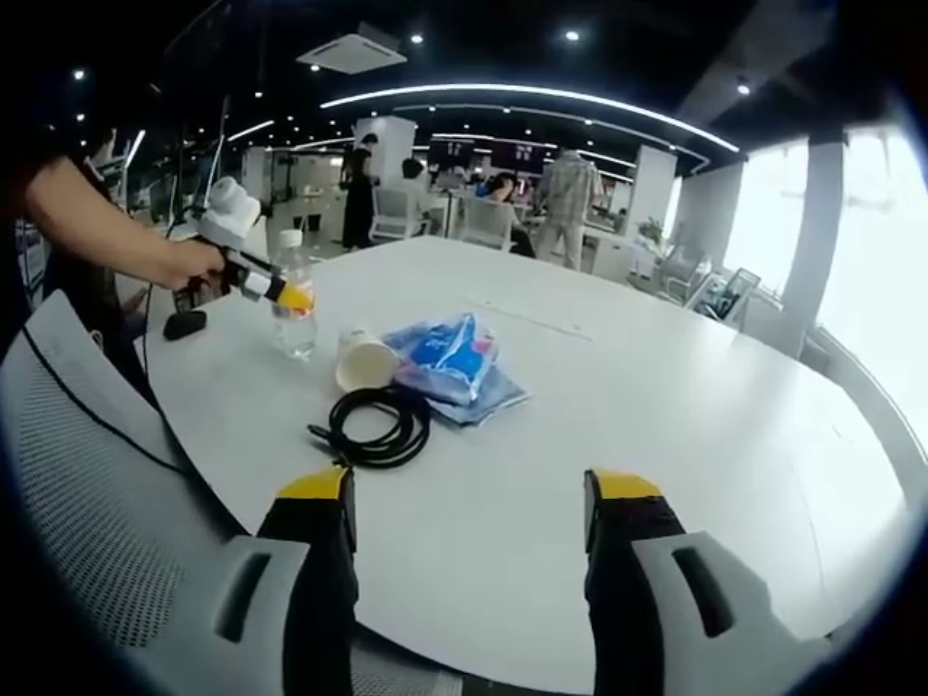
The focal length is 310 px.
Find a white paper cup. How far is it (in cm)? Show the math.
Location: (366, 366)
Endpoints: (338, 360), (398, 360)
Size in pixels = 398 − 338 = 60 px
Physical size ≈ 7.2 cm
Distance from the camera = focal length × physical size / size in pixels = 310 × 7.2 / 60 = 37.2 cm
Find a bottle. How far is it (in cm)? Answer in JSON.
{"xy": [295, 322], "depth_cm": 34.8}
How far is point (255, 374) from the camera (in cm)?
34.2
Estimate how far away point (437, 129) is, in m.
5.150
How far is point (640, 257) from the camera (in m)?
2.713
